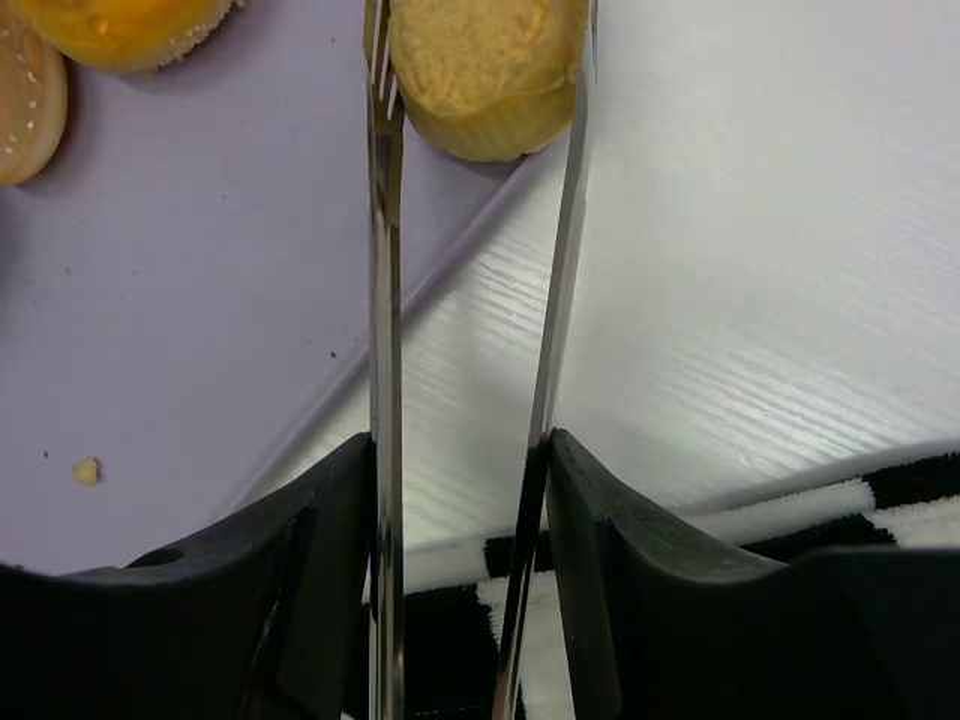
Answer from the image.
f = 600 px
Is the bread @ (485, 68) within a radius of 20 cm around the gripper fingertips? -> Yes
Are you pointing at the orange-dusted bagel @ (117, 36) closely enough that the miss is under 5 cm? -> No
Give the lateral move that would center the gripper on the striped cloth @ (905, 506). Answer in centimetres. -> The left-right offset of the striped cloth with respect to the end effector is 12.0 cm right.
Given the gripper's current pointing direction, how far ahead of the fingertips is the orange-dusted bagel @ (117, 36)? Answer in centimetres. -> Only counting the approach direction, the orange-dusted bagel @ (117, 36) is forward of the fingertip plane by 10.2 cm.
